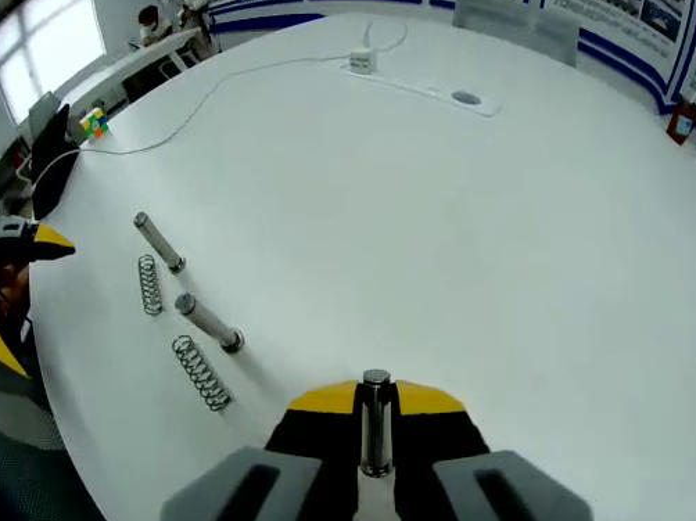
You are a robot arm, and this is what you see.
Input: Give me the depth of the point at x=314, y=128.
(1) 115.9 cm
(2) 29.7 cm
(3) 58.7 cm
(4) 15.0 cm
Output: 2
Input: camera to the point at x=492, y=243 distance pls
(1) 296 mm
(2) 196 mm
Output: 2
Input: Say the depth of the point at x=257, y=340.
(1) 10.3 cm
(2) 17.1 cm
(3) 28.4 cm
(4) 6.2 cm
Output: 2
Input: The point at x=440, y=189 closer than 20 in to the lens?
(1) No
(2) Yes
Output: 2
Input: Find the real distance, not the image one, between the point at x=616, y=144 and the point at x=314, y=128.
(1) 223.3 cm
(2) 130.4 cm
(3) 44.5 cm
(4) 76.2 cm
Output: 3
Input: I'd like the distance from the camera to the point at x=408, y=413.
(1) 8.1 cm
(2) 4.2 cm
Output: 1
